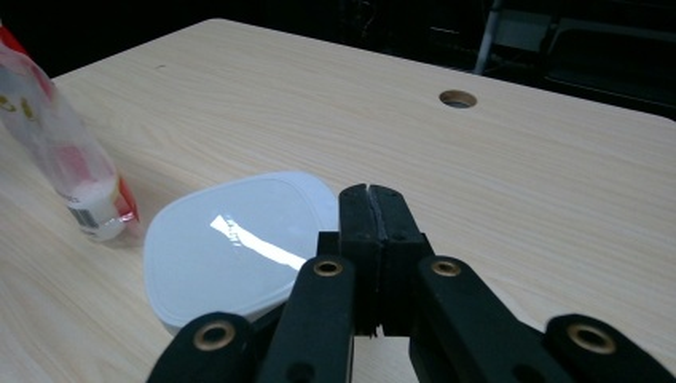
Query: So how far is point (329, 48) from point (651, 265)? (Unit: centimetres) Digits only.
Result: 50.8
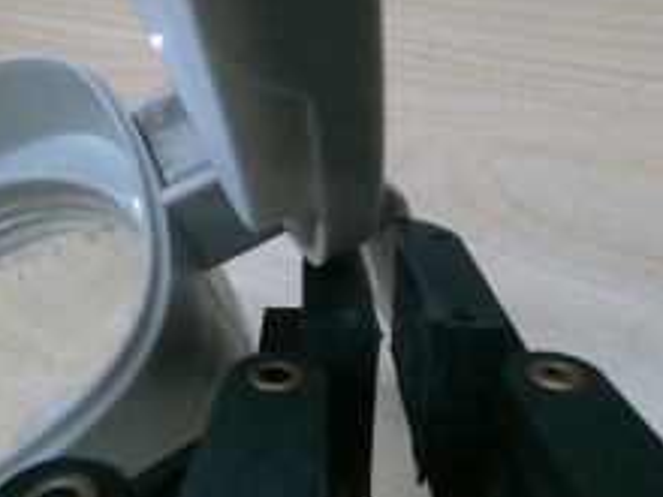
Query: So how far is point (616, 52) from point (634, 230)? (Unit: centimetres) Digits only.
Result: 7.6
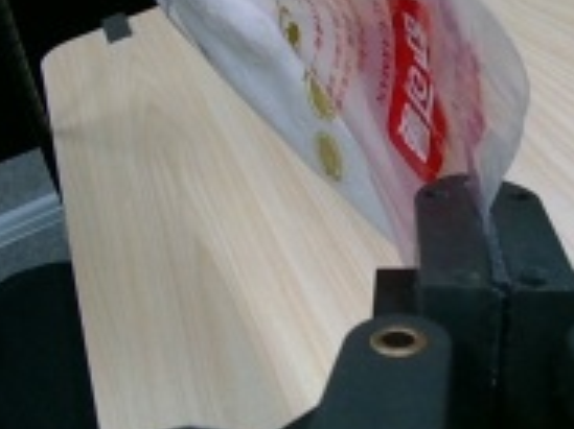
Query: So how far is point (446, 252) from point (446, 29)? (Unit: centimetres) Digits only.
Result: 3.7
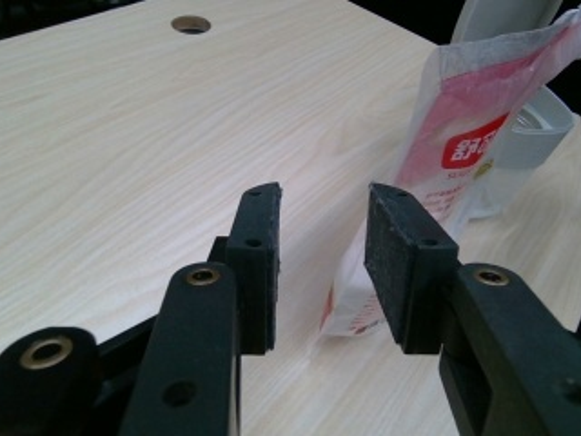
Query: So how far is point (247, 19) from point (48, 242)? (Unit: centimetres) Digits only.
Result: 39.3
